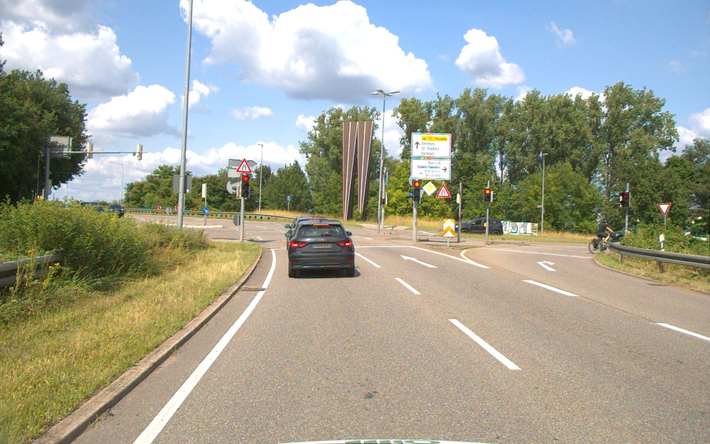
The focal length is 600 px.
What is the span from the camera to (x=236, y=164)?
103ft

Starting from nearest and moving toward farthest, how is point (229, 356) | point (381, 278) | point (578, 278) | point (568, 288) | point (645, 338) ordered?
point (229, 356), point (645, 338), point (568, 288), point (381, 278), point (578, 278)

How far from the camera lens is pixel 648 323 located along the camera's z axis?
30.1 ft

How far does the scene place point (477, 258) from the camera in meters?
21.6

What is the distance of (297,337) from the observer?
7.76 meters

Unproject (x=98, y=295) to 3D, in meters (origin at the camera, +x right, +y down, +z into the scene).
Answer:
(-3.91, 1.10, 8.92)

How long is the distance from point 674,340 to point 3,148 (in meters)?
41.1

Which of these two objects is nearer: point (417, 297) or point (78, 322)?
point (78, 322)

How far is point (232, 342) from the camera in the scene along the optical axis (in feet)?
24.5

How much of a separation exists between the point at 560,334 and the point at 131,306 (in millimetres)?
6139

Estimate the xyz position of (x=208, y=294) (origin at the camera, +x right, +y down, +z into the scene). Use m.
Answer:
(-2.70, 1.28, 10.60)

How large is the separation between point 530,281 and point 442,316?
20.6 ft

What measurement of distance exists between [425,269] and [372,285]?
4334 millimetres

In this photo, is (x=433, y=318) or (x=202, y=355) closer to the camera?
(x=202, y=355)

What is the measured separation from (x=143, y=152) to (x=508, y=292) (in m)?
40.9

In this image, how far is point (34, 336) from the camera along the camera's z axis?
6346 millimetres

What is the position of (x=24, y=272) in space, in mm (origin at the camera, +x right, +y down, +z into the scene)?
(-4208, 647, 7461)

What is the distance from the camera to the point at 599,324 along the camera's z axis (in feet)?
29.1

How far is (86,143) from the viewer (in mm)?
52015

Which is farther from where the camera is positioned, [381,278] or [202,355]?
[381,278]

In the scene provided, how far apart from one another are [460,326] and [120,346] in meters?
4.46

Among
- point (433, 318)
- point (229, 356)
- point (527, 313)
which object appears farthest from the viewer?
point (527, 313)

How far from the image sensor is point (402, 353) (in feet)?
22.2
